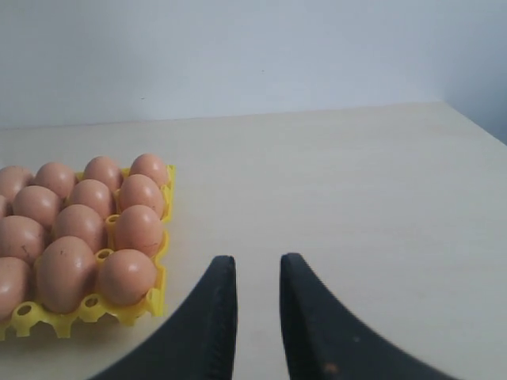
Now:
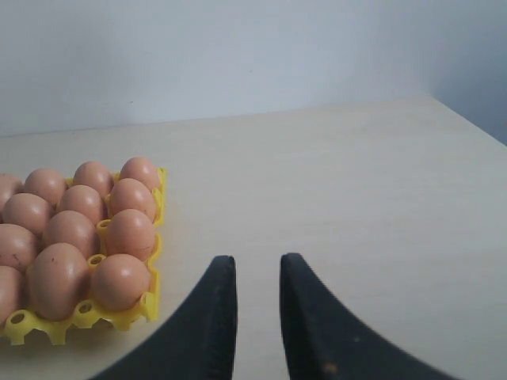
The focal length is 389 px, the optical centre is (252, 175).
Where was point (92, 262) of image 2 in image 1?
[99, 256]
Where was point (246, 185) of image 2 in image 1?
[255, 185]
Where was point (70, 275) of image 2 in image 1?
[77, 268]
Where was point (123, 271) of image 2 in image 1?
[131, 267]
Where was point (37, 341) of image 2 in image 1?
[42, 333]
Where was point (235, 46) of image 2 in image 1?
[248, 46]
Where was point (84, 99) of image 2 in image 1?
[96, 94]
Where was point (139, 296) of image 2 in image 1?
[145, 292]
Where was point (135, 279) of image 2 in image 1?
[142, 275]
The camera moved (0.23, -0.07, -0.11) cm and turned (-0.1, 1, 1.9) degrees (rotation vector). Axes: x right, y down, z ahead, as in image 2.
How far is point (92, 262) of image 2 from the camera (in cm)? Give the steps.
In image 1: (99, 256)
Lens distortion: small
With the camera's turn undone = (99, 256) rotated by (0.1, -1, -1.9) degrees = (94, 261)
Parallax in x = 94 - 92 = 2 px, too small to triangulate
Estimated depth ≈ 33.5 cm
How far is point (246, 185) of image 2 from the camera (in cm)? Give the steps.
In image 1: (255, 185)
Lens distortion: small
With the camera's turn undone = (255, 185) rotated by (0.1, -1, -1.9) degrees = (249, 184)
Parallax in x = 249 - 246 = 3 px, too small to triangulate
Estimated depth ≈ 50.7 cm
